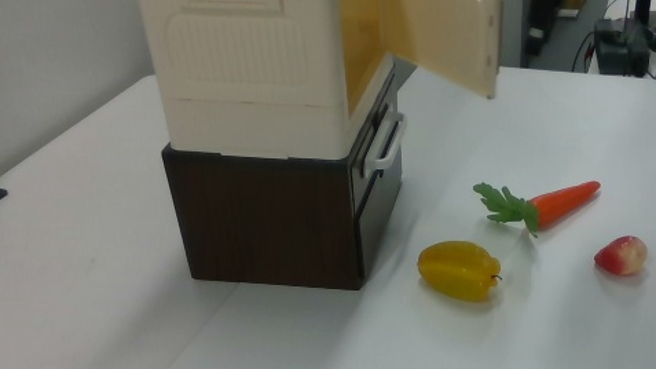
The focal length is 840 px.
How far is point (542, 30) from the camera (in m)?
1.075
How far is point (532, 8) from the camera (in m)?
1.040
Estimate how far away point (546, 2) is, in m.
1.027
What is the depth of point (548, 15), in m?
1.040
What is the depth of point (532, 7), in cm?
103.9
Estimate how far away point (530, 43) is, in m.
1.088
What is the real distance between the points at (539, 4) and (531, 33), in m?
0.052
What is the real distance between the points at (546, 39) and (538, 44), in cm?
6.4
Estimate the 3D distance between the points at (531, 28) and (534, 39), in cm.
1.5
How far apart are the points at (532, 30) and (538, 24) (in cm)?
2.5
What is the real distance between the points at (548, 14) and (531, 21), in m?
0.024
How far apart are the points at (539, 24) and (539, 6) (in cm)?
2.5
